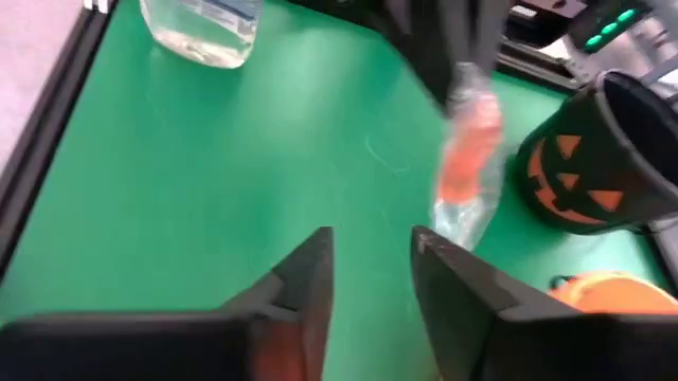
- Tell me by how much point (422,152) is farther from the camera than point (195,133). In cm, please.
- Roughly 10.0 cm.
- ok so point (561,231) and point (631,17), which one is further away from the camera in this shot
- Point (631,17).
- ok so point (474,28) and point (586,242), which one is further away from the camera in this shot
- Point (586,242).
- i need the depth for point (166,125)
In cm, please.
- Roughly 29.9 cm.
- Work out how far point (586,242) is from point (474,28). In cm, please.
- Roughly 44.1 cm.
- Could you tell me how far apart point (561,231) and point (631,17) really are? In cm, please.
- Roughly 333.0 cm.
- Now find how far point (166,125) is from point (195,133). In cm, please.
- Roughly 2.4 cm.
